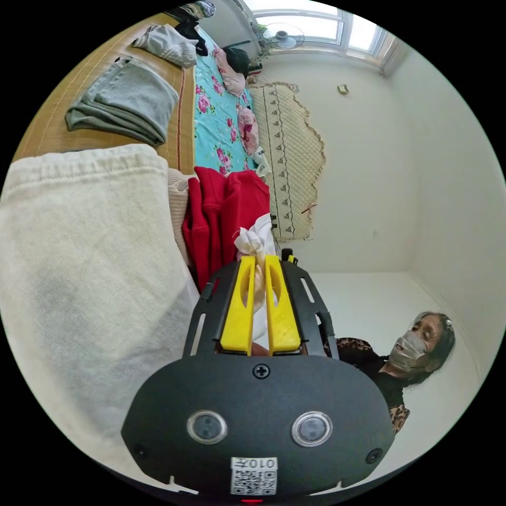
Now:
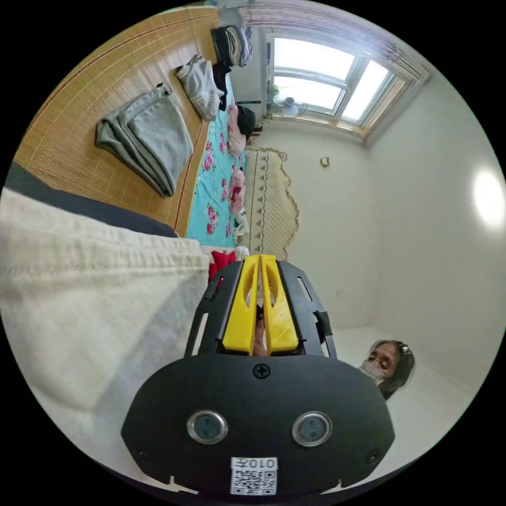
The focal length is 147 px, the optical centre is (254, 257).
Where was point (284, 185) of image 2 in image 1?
[301, 116]
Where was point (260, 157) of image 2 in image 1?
[268, 93]
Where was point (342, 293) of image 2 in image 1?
[381, 234]
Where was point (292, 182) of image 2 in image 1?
[310, 113]
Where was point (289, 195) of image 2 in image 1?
[309, 127]
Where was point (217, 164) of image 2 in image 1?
[216, 104]
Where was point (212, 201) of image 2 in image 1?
[219, 142]
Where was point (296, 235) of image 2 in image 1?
[324, 169]
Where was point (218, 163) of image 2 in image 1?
[216, 103]
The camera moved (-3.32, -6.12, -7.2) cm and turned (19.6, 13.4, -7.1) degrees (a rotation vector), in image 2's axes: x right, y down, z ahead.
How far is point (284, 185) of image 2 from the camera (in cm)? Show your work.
In image 1: (301, 116)
Lens distortion: too large to triangulate
Estimated depth ≈ 147.3 cm
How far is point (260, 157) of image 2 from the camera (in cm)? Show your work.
In image 1: (268, 93)
Lens distortion: too large to triangulate
Estimated depth ≈ 144.3 cm
